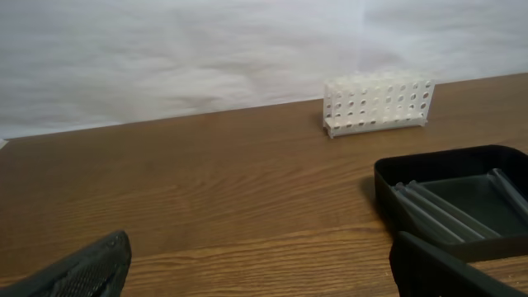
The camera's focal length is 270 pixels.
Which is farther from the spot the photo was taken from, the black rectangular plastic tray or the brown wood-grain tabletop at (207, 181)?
brown wood-grain tabletop

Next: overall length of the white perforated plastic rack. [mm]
185

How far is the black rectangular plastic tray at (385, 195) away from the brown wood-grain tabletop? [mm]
244

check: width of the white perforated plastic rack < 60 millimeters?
No

